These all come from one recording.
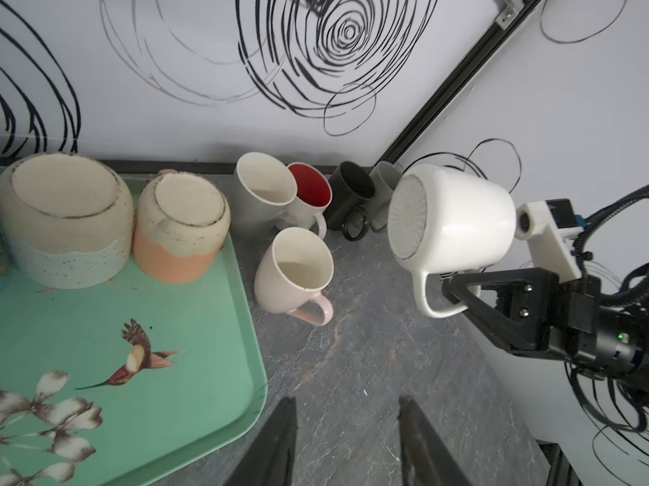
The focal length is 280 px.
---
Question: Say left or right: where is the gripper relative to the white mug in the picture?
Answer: left

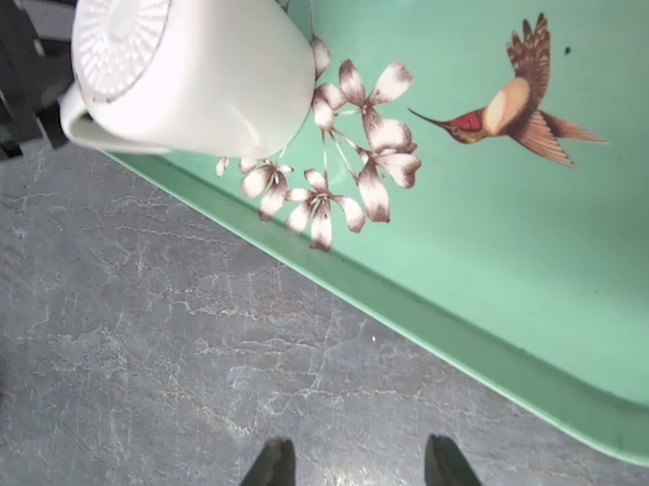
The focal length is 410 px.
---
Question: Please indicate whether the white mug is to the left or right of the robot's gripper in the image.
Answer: left

